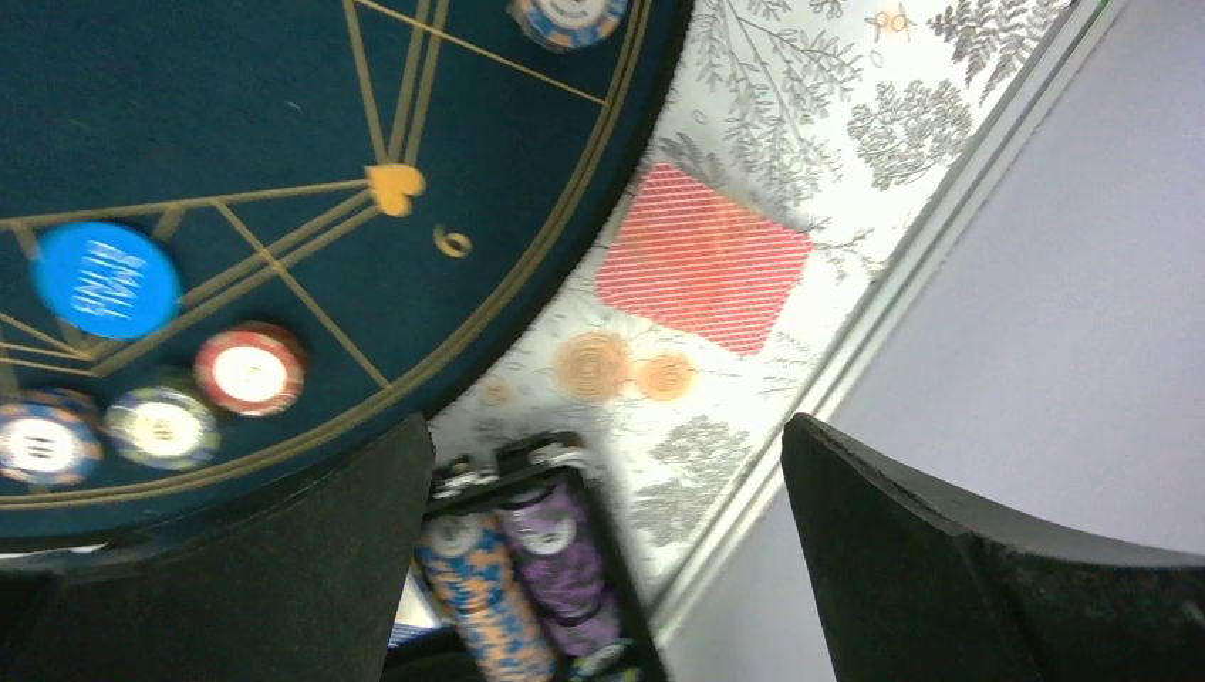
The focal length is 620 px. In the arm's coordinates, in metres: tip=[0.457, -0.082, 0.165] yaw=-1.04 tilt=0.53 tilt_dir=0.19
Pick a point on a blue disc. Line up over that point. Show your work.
Blue disc: at (107, 280)
Where the gripper would land: (546, 267)
Gap right in the image ≈ -0.183 m
Gap up in the image ≈ 0.006 m (measured parallel to the ground, though from here the point appears below the landing spot)
Image right, in the arm's axes = (cos(yaw), sin(yaw)) = (cos(-1.04), sin(-1.04)) = (0.506, -0.862)
Image up, in the arm's axes = (-sin(yaw), cos(yaw)) = (0.862, 0.506)
Move = gap right × image right + gap up × image up = -0.183 × (0.506, -0.862) + 0.006 × (0.862, 0.506) = (-0.087, 0.161) m
New position = tip + move = (0.457, -0.082) + (-0.087, 0.161) = (0.370, 0.079) m
Distance to move = √((-0.087)² + 0.161²) = 0.183 m
Already lined up (within 0.02 m)? 0.183 ≥ 0.02, so no
